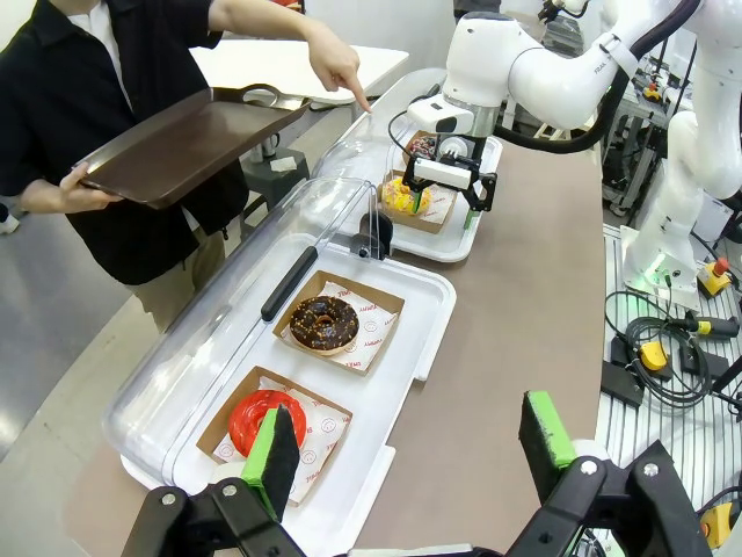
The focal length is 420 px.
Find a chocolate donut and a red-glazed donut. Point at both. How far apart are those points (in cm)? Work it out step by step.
Chocolate donut: at (322, 322), depth ≈ 56.4 cm
Red-glazed donut: at (246, 420), depth ≈ 46.0 cm
Gap in the image plane ≈ 13.5 cm
Depth gap = 56.4 - 46.0 = 10.4 cm
Straight-line distance = sqrt(gap in the image plane^2 + depth gap^2) = sqrt(13.5^2 + 10.4^2) = 17.0 cm
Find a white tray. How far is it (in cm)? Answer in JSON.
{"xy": [326, 525], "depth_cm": 40.5}
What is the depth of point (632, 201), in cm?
219.9
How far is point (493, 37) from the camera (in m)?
0.45
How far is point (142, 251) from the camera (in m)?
0.76
